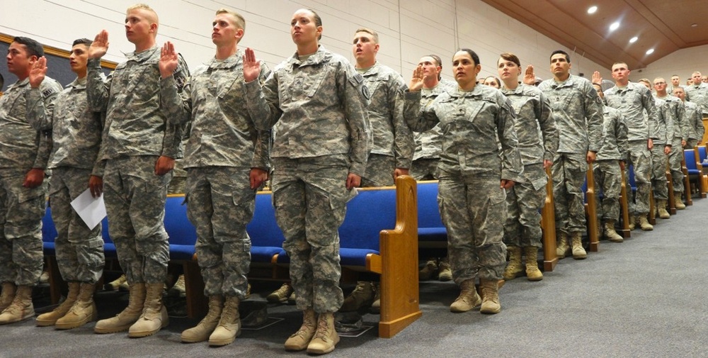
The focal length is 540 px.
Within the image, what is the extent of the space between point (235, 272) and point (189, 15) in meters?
3.59

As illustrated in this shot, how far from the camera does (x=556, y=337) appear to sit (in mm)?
2197

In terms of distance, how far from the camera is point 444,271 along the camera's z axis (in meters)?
3.75

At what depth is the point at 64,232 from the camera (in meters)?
2.99

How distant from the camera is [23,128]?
3.29m

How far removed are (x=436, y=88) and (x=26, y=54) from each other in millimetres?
2727

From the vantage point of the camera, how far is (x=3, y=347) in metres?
2.48

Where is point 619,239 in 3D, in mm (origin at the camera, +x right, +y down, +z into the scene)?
(2332, 528, 4734)

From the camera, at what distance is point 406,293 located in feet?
8.36

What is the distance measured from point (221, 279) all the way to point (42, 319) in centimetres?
119

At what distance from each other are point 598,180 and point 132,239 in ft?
13.2

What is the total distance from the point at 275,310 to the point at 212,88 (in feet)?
4.23

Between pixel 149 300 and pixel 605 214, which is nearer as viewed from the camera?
pixel 149 300

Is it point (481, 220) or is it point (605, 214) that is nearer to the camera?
point (481, 220)

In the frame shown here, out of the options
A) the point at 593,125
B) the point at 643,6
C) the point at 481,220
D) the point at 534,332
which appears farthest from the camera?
the point at 643,6

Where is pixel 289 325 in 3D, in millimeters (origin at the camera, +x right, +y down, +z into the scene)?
(-317, 726, 2674)

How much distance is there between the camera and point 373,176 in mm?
3152

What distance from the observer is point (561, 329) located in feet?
7.59

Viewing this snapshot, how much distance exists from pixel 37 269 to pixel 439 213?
2.40 meters

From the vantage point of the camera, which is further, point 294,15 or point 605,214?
point 605,214

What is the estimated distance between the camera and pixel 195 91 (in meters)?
2.54

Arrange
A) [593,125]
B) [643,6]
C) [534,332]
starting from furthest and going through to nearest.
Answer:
[643,6] → [593,125] → [534,332]

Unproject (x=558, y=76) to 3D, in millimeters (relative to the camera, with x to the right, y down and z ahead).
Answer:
(1657, -827, 4379)
